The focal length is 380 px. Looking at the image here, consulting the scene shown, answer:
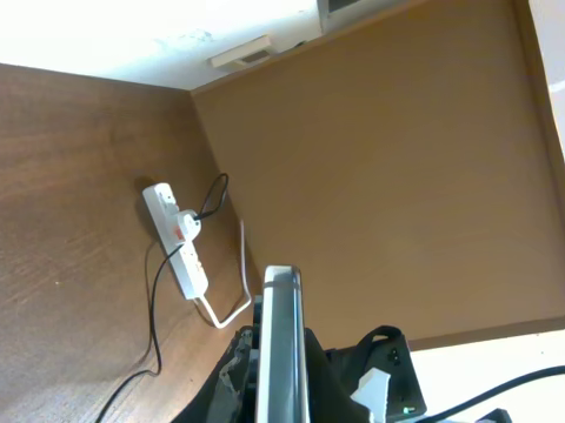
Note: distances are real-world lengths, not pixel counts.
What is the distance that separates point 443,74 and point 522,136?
233 millimetres

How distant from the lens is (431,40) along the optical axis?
86.7 cm

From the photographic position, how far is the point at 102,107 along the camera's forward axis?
59.3 centimetres

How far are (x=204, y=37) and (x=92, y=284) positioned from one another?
403 millimetres

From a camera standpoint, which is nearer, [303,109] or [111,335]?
[111,335]

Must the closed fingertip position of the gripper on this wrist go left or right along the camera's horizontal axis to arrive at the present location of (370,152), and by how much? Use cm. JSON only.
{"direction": "right", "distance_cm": 21.7}

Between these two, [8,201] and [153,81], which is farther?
[153,81]

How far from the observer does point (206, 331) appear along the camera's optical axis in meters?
0.695

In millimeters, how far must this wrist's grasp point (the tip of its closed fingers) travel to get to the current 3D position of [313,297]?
989

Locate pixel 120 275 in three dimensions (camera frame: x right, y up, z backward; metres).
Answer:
(-0.220, -0.087, -0.517)

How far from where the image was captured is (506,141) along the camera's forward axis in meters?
0.884

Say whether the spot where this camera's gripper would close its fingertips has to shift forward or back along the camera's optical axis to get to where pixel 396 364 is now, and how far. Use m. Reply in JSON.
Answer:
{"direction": "forward", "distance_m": 0.191}

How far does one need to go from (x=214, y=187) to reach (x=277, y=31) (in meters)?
0.391

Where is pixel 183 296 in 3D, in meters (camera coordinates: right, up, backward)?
(-0.170, -0.146, -0.653)

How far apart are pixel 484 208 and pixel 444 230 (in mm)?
106

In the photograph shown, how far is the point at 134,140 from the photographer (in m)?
0.651

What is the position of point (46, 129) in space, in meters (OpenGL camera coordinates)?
(-0.289, 0.100, -0.464)

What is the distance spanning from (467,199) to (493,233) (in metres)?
0.108

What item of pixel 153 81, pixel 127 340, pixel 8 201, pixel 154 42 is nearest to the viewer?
pixel 8 201

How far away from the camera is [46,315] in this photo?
388mm

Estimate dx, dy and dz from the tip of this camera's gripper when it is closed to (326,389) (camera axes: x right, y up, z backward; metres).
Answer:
(0.009, 0.004, 0.031)

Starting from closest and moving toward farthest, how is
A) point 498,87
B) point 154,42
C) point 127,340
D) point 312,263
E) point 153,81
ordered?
1. point 127,340
2. point 154,42
3. point 153,81
4. point 498,87
5. point 312,263

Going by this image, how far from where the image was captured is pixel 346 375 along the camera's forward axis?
0.286m

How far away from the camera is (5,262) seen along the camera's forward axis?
0.363 m

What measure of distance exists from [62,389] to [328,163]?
2.427 feet

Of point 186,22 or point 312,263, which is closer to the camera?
point 186,22

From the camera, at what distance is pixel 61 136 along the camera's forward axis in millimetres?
486
